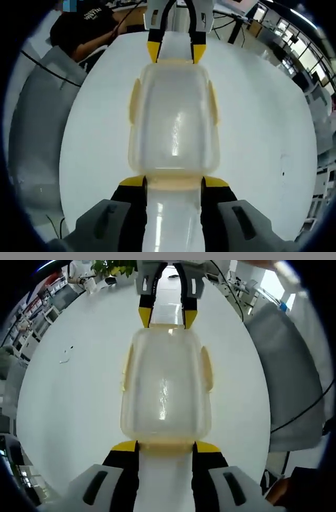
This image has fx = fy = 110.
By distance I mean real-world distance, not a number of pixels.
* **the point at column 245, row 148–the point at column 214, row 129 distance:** 0.081 m.
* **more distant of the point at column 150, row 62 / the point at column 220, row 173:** The point at column 150, row 62.
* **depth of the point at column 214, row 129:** 0.198 m.
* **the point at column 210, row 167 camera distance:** 0.173 m.
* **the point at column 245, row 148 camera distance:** 0.191 m.
